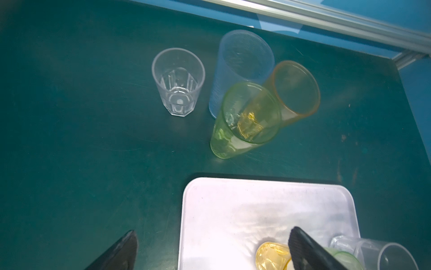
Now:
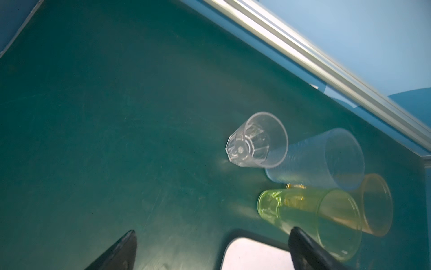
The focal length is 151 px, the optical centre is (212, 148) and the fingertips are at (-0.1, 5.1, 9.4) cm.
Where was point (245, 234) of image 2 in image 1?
[202, 175]
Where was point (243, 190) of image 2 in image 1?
[192, 137]
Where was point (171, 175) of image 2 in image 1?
[114, 142]
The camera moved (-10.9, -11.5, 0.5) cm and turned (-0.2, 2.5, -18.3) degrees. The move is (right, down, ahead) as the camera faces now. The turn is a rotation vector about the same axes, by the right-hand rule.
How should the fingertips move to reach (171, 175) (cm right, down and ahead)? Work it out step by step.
Same point in image 1: (114, 142)
Lens distortion: small
With the camera's turn undone = (114, 142) rotated by (0.2, -2.5, 18.3) degrees = (112, 109)
Shift in y = 109 - 175 = -66 px
Pixels from centre = 109 - 148 = -39 px
Depth = (focal length · move down - pixels from centre · move ahead) / shift = (151 · (-11.5) - (-39) · 0.5) / (-66) = (-1736.5 - (-19.5)) / (-66) = -1717 / (-66) = 26.0 cm
Right of the camera ≈ -7.0 cm
Down from the camera ≈ 4.4 cm
Offset = (right, down, depth) - fingertips = (-7.0, 4.4, 26.0) - (-0.1, 5.1, 9.4) = (-6.9, -0.7, 16.6) cm
Would the fingertips close on that exact spot? no
